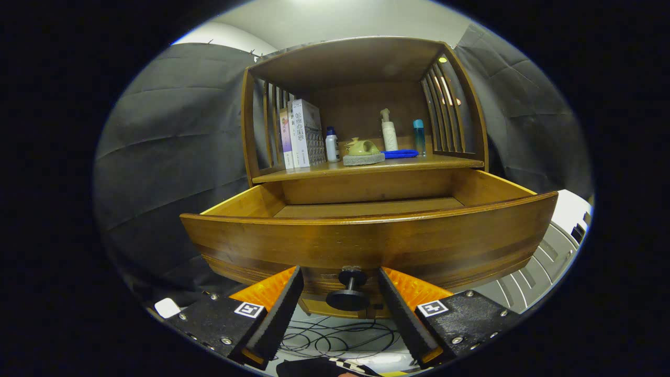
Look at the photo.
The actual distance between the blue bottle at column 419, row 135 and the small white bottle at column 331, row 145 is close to 30.2 cm.
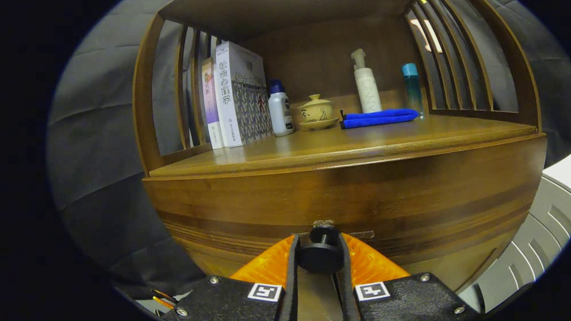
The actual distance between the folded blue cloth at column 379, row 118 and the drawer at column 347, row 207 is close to 23.6 cm.
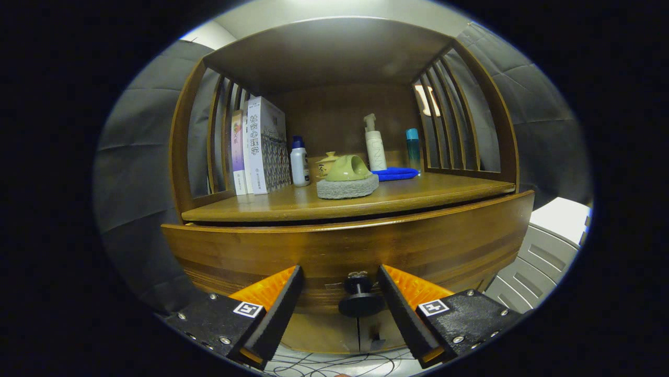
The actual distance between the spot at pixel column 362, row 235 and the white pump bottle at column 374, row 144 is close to 38.3 cm.
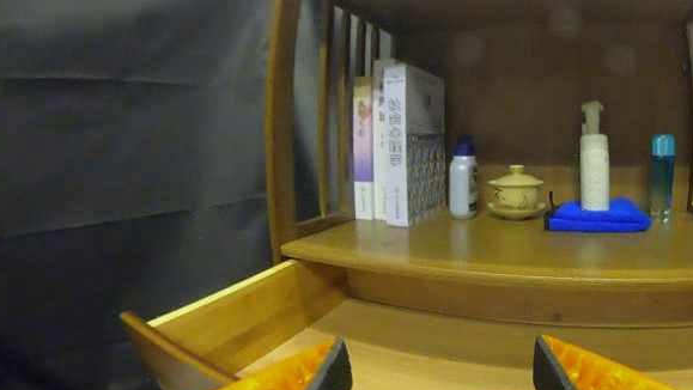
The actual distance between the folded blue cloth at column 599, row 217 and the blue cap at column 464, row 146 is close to 22.5 cm.
